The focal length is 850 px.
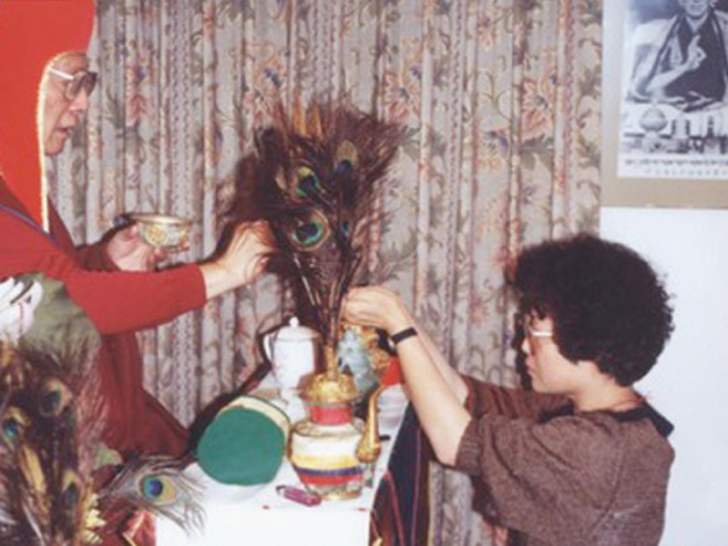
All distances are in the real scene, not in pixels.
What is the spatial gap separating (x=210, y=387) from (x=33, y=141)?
60.1 inches

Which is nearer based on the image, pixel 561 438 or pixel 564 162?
pixel 561 438

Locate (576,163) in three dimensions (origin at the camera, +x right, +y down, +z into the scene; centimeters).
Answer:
(63, -32, 251)

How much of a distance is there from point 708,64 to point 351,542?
6.44 feet

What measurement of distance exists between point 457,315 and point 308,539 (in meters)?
1.47

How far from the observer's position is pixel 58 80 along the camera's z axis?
4.48 feet

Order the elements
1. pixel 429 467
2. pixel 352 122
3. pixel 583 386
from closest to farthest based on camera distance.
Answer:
pixel 352 122
pixel 583 386
pixel 429 467

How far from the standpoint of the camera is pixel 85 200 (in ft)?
8.99

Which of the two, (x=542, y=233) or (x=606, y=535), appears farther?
(x=542, y=233)

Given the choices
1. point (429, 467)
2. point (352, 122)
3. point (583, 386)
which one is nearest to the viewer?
point (352, 122)

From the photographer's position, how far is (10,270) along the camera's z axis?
52.6 inches

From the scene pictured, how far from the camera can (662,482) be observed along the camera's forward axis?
1444 mm

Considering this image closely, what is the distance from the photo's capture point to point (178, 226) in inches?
66.9

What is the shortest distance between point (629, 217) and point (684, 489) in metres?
0.90

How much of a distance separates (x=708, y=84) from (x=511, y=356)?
101 cm

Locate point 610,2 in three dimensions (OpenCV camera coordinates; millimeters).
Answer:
(738, -810, 2541)

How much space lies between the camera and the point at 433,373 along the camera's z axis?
1493mm

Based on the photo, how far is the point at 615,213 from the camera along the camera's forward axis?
8.69 feet

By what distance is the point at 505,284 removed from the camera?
261 centimetres

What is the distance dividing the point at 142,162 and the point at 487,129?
3.54 feet

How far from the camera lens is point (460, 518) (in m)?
2.73

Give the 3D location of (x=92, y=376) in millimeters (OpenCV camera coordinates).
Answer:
(-263, 101, 833)

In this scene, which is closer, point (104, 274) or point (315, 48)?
point (104, 274)
